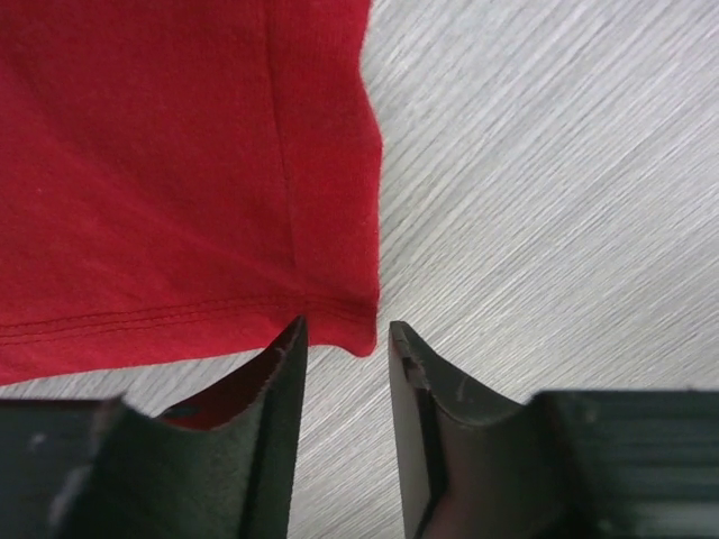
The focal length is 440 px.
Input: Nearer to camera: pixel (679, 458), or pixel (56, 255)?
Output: It's pixel (679, 458).
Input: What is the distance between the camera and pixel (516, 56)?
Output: Close to 11.7 centimeters.
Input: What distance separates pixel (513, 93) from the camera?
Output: Maybe 12.2 centimeters.
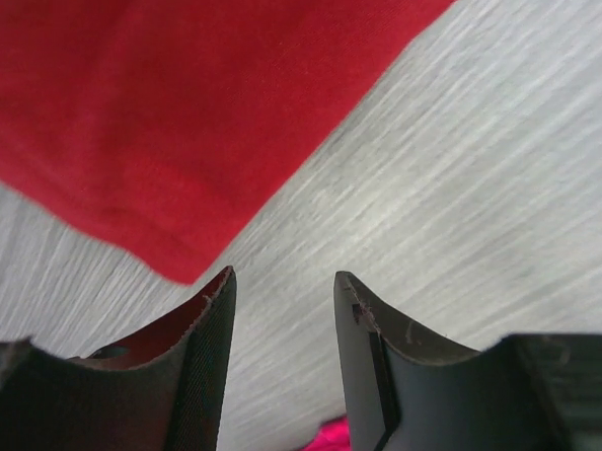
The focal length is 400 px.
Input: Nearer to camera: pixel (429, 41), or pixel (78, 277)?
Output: It's pixel (429, 41).
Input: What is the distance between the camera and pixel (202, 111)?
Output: Close to 14.7 centimeters.
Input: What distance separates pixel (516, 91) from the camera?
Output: Maybe 13.9 centimeters.
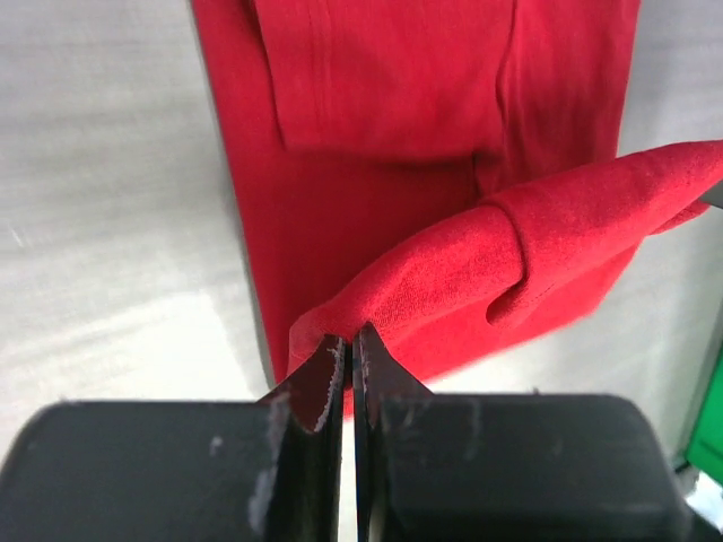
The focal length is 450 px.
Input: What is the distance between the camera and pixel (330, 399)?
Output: Close to 8.2 centimeters.
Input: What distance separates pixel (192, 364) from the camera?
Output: Maybe 21.3 centimeters.
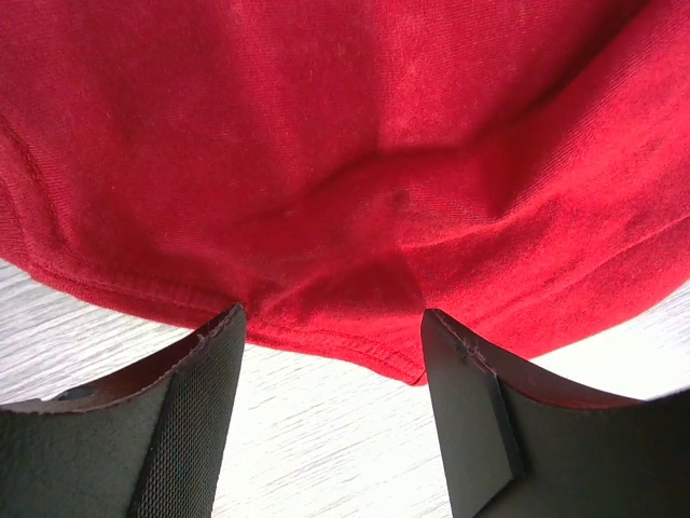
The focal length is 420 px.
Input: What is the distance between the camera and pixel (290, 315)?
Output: Close to 14.8 centimeters.
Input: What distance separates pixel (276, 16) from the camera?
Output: Maybe 10.4 centimeters.
